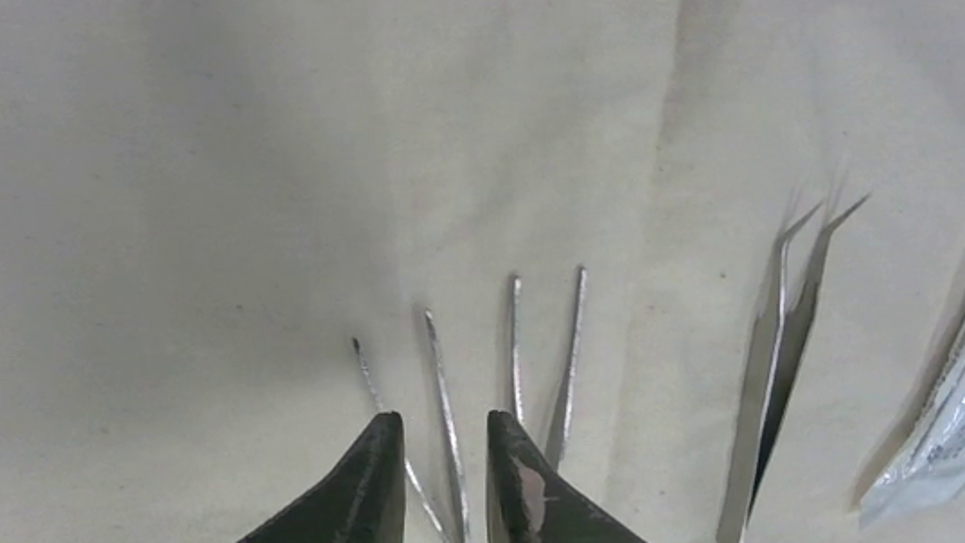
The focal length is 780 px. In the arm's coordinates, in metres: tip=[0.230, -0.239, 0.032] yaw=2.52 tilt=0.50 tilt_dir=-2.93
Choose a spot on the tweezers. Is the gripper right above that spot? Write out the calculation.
Tweezers: pixel (780, 324)
Spot straight below the gripper: (410, 377)
Offset right in the picture ≈ 0.098 m
Offset up in the picture ≈ -0.006 m, ignoring height (the point only appears above the landing spot because of the viewpoint)
Picture right, in the arm's axes = (cos(yaw), sin(yaw)) = (cos(2.52), sin(2.52)) = (-0.813, 0.582)
Picture up, in the arm's axes = (-sin(yaw), cos(yaw)) = (-0.582, -0.813)
Move = offset right * picture right + offset up * picture up = 0.098 * (-0.813, 0.582) + (-0.006) * (-0.582, -0.813) = (-0.076, 0.062) m
Goal = tip + move = (0.230, -0.239) + (-0.076, 0.062) = (0.154, -0.177) m
Distance to move = sqrt((-0.076)^2 + 0.062^2) = 0.098 m
Lined up (within 0.02 m)? 0.098 >= 0.02, so no
